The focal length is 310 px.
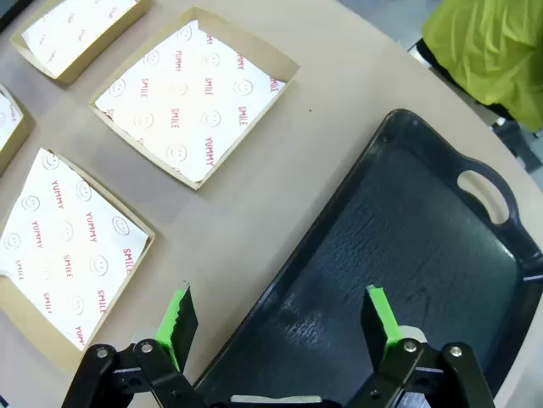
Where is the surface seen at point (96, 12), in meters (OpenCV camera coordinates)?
(-0.207, -0.233, 0.265)

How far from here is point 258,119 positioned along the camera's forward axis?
0.854 feet

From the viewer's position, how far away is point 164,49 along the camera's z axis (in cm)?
26.8

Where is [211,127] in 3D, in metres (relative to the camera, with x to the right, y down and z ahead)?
(-0.053, -0.073, 0.262)

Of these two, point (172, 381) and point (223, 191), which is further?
point (223, 191)

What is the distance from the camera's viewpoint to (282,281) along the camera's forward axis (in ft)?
0.754

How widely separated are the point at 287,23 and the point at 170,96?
152 millimetres

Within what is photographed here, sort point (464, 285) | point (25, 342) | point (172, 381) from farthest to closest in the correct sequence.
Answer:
point (464, 285), point (25, 342), point (172, 381)

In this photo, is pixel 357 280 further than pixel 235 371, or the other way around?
pixel 357 280

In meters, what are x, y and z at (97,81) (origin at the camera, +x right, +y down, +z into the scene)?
(-0.175, -0.130, 0.255)

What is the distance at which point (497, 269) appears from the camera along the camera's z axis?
27.7cm

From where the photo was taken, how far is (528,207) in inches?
11.97

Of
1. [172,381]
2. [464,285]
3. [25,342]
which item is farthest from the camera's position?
[464,285]

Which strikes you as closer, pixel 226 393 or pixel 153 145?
pixel 226 393

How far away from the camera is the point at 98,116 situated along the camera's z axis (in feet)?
0.785

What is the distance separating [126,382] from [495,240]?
0.361 meters

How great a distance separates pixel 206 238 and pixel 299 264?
77mm

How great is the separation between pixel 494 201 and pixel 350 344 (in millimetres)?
233

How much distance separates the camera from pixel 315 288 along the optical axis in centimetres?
24.6

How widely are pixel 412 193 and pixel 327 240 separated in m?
0.100

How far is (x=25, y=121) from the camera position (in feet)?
0.729

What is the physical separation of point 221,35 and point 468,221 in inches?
12.60

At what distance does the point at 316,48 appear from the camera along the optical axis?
0.293 m
